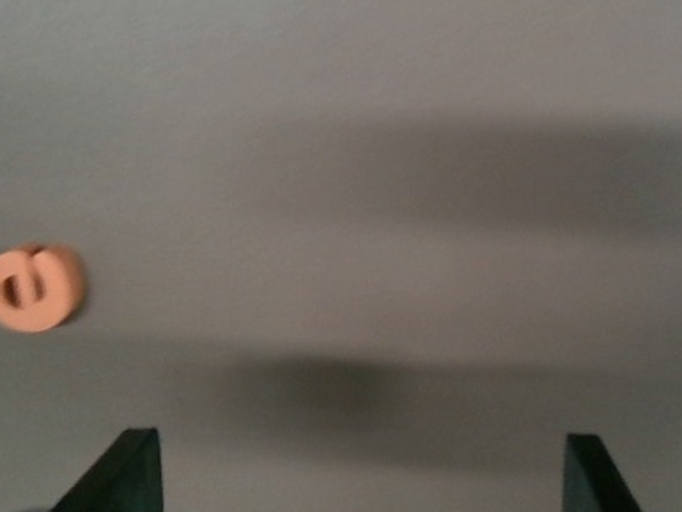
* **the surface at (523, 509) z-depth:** 0.224 m
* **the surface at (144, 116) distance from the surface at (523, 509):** 0.170 m
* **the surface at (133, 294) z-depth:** 0.215 m
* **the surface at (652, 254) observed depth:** 0.195 m
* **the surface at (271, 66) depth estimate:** 0.190 m
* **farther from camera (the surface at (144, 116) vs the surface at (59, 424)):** The surface at (59, 424)
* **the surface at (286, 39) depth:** 0.187 m
